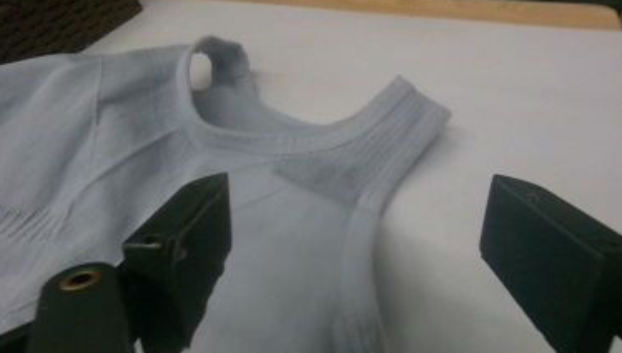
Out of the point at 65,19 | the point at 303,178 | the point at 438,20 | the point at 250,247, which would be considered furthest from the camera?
the point at 65,19

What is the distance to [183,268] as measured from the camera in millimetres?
73

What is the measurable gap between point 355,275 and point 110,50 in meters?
0.40

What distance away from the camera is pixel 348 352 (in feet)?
0.56

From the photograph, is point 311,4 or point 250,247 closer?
point 250,247

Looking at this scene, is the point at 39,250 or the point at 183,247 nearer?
the point at 183,247

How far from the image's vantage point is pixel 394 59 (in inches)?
13.22

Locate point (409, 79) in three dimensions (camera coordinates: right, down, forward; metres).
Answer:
(0.086, -0.085, 0.312)

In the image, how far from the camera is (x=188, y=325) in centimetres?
7.5

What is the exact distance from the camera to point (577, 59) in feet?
0.98

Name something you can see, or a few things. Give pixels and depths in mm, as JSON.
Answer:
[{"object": "wooden strip", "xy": [385, 4], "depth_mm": 455}, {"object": "basket", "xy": [42, 12], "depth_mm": 393}]

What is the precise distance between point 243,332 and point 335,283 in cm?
5.2

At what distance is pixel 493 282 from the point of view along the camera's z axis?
0.19 m

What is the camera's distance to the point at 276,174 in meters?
0.24

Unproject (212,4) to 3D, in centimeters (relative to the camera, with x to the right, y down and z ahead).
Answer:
(-13.0, -22.7, 47.9)

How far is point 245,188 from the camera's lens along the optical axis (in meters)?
0.24

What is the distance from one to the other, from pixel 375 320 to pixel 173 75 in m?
0.21

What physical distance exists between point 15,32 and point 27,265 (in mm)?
290
